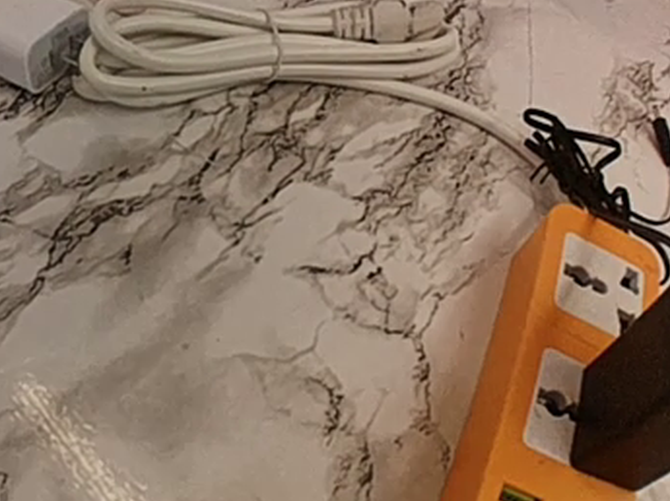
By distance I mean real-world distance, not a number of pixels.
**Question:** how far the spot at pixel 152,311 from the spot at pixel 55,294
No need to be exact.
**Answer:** ~32 mm.

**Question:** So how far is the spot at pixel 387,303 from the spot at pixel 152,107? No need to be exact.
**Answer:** ~122 mm.

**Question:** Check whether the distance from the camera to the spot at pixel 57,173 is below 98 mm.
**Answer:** No.

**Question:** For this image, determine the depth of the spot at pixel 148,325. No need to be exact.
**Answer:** ~198 mm.

